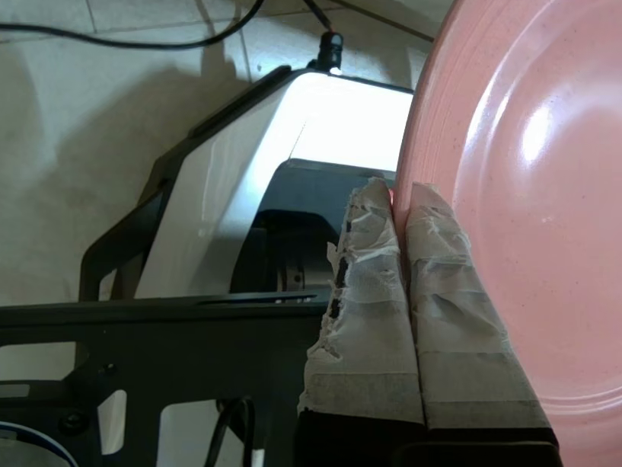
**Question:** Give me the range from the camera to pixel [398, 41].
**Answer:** Around 772 millimeters

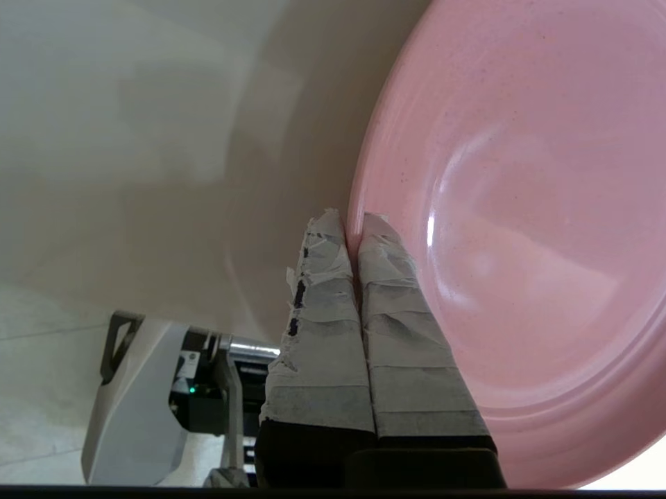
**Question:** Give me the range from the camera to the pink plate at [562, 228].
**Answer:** Around 191 millimeters

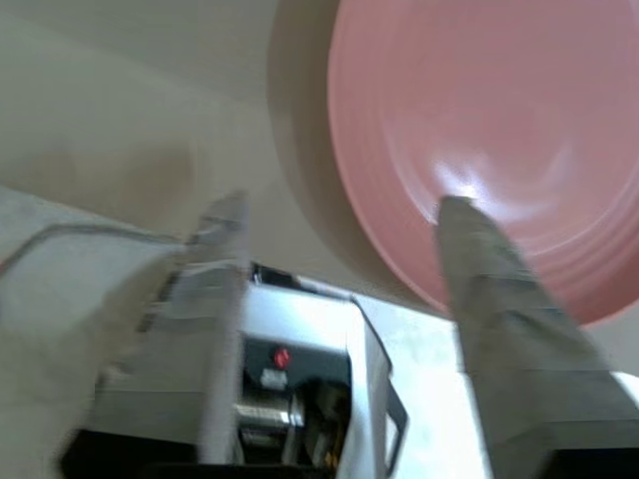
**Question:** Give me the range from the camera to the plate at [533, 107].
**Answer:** Around 243 millimeters

